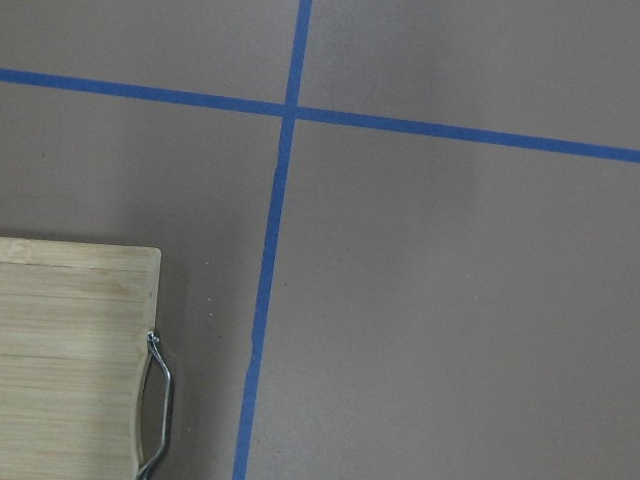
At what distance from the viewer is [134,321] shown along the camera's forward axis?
36.5 centimetres

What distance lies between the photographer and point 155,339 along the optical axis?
366 millimetres

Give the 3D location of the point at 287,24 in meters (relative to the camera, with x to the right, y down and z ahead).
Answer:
(-0.027, -0.178, 0.395)

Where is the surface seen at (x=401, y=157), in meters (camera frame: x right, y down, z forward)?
(0.067, -0.068, 0.394)

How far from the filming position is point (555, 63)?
403mm

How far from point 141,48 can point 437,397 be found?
0.373 metres

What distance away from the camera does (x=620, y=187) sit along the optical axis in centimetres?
40.0

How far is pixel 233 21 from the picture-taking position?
1.289 ft

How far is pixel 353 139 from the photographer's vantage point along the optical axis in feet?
1.288

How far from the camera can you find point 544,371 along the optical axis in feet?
1.281

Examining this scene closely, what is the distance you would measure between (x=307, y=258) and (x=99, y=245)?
6.31 inches

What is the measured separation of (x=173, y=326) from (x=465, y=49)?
331 mm

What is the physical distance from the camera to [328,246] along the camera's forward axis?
1.272 ft

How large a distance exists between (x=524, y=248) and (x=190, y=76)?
1.013ft

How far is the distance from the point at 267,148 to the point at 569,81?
26.1 centimetres

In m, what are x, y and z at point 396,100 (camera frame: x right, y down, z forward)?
(0.063, -0.115, 0.396)

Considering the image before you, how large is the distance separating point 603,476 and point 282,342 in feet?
0.936

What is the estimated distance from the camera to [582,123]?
0.401 m
